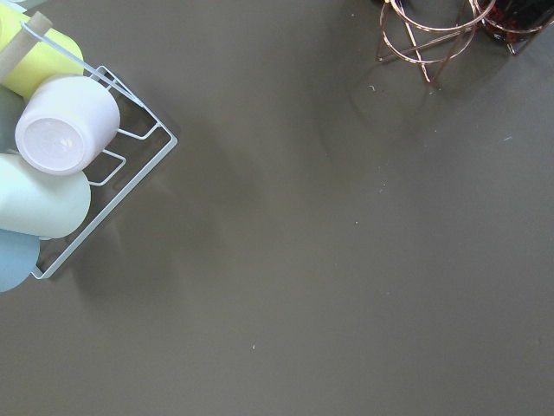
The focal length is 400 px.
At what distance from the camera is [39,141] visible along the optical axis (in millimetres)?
311

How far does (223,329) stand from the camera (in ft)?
1.440

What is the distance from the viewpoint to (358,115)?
1.427 ft

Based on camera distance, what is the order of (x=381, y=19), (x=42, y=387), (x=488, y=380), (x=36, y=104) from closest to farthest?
(x=36, y=104)
(x=488, y=380)
(x=381, y=19)
(x=42, y=387)

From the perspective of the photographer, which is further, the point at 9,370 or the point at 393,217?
the point at 9,370

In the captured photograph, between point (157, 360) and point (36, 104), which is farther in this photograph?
point (157, 360)

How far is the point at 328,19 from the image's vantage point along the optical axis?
1.471 ft

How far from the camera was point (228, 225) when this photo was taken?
447 millimetres

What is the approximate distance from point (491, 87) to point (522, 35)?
2.11 inches

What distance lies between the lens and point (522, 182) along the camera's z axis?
0.404m

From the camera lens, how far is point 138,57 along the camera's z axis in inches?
18.92

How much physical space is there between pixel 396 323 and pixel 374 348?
34 millimetres

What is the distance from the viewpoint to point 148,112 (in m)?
0.461

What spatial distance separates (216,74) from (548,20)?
331 millimetres

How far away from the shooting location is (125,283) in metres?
0.461

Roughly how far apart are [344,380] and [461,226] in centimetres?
19.9

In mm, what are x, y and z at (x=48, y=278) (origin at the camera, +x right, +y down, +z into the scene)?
(-272, 81, 476)

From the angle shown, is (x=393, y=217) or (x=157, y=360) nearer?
(x=393, y=217)

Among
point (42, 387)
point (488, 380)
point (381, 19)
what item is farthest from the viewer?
point (42, 387)

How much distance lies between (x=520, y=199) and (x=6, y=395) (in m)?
0.613

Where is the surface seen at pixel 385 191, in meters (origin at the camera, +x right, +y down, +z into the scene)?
(0.114, -0.019, 0.424)

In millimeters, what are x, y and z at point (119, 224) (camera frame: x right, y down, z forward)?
(-184, 16, 468)

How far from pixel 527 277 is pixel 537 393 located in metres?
0.111
